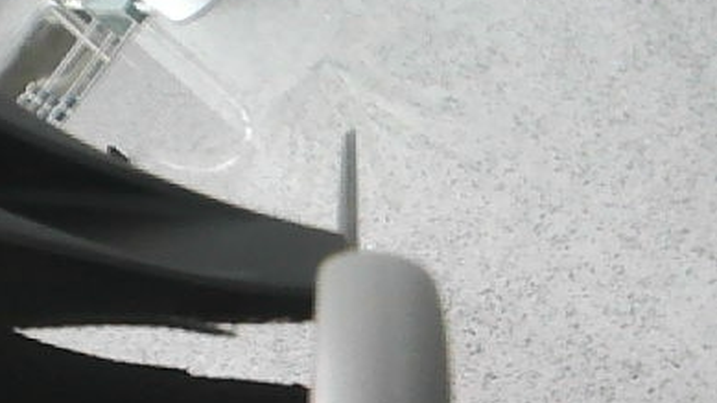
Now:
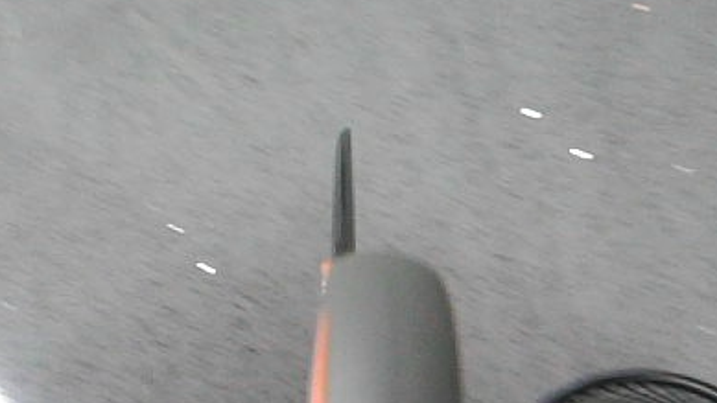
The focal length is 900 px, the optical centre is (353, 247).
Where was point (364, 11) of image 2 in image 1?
[555, 1]
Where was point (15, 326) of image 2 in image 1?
hidden
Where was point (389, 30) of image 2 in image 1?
[586, 12]
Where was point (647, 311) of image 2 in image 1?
out of view
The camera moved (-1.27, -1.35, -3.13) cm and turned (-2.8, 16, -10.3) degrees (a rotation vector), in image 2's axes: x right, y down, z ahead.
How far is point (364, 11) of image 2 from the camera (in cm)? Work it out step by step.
Match in image 1: (555, 1)
Lens distortion: small
Without the rotation = (555, 1) rotated by (2.8, -16, 10.3) degrees = (346, -22)
Parallax in y = -22 − 11 = -33 px
Pixels from centre = -22 − 247 = -269 px
Depth = (focal length × move down − pixels from centre × move ahead) ÷ parallax = (900 × (-1.35) − (-269) × (-3.13)) ÷ (-33) = (-1215 − 841.97) ÷ (-33) = -2056.97 ÷ (-33) = 62.3 cm
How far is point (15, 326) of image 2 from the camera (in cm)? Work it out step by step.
Match in image 1: hidden, so can't triangulate
Depth by eye ≈ 55.8 cm
